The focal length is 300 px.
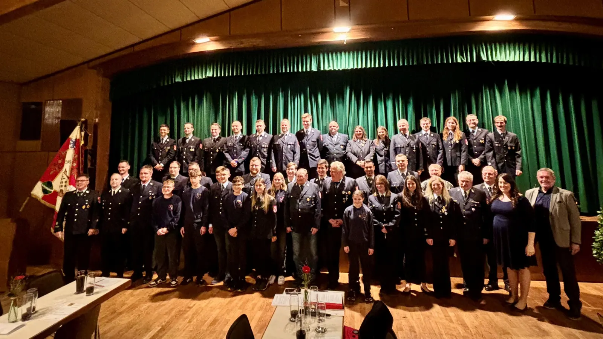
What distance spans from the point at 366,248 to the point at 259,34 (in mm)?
4000

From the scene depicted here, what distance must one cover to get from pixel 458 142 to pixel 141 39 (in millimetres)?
5967

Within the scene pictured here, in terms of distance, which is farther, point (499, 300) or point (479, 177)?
point (479, 177)

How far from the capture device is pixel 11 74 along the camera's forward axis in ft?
19.4

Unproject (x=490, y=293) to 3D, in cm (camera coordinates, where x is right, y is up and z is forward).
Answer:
(244, -160, 387)

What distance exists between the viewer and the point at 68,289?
2.34m

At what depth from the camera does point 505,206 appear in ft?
11.0

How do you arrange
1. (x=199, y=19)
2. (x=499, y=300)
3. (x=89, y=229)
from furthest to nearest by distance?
(x=199, y=19)
(x=89, y=229)
(x=499, y=300)

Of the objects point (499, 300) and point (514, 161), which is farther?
point (514, 161)

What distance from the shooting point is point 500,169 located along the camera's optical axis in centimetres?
483

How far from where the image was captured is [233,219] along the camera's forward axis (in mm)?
4098

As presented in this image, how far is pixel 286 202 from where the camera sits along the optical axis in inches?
163

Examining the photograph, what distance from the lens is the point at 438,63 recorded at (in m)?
5.15

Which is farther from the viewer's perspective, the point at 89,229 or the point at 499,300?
the point at 89,229

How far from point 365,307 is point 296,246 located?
117 centimetres

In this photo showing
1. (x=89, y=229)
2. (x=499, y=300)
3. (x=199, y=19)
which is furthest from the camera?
(x=199, y=19)

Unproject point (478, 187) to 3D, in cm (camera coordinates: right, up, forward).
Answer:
(239, -24, 405)

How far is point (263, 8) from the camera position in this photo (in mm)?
5254

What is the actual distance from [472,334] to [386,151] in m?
2.92

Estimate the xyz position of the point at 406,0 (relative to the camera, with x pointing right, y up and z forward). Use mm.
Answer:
(1713, 2775, 4906)

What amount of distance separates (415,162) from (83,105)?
21.4 feet

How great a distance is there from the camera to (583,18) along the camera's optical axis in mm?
4676

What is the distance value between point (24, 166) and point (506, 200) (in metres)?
8.43
